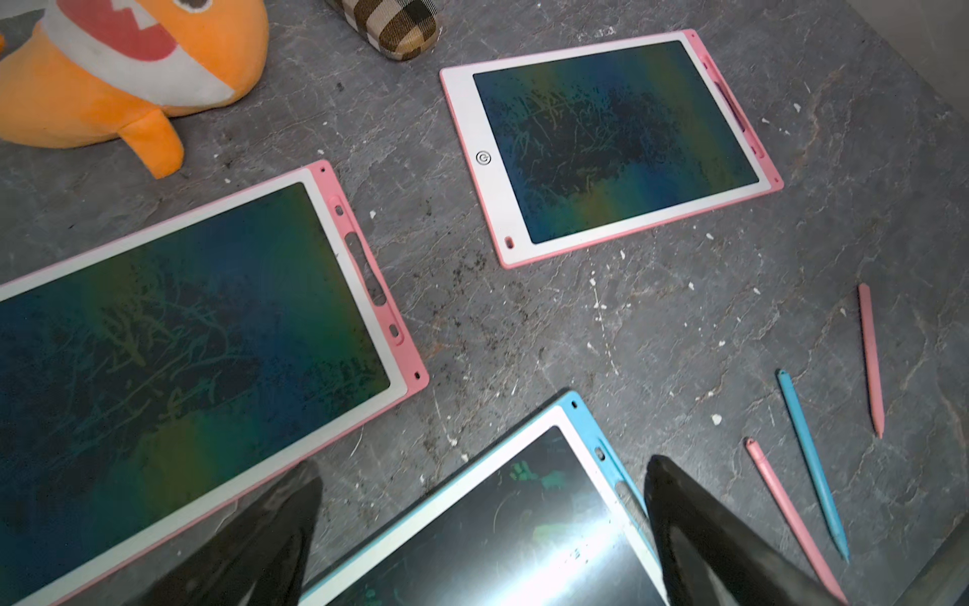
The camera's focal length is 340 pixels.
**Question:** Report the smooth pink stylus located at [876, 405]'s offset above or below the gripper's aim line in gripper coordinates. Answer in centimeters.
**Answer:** 10.4cm down

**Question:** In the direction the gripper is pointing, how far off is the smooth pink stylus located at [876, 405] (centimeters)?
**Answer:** Approximately 13.6cm

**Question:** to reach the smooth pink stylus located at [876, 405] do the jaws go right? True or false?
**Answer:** True

